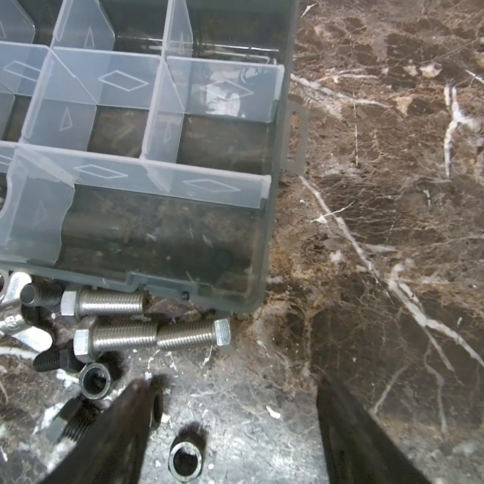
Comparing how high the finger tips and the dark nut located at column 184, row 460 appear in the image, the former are higher.
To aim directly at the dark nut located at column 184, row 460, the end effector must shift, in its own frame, down.
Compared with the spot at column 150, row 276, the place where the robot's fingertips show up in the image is lower.
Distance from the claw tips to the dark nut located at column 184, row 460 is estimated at 11.5 centimeters.
